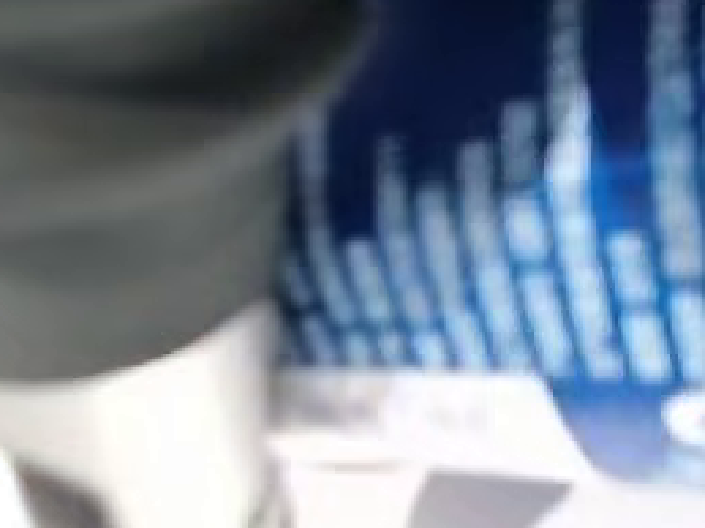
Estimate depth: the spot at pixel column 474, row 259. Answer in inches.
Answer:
2.9 inches.
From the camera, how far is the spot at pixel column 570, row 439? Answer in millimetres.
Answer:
80 millimetres.
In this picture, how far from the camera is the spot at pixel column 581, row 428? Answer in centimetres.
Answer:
7.8 centimetres.
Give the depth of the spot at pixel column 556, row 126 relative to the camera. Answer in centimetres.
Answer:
6.8 centimetres.
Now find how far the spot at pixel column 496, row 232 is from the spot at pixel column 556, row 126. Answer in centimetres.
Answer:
1.0 centimetres.
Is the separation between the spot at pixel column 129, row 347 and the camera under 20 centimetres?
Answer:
Yes.
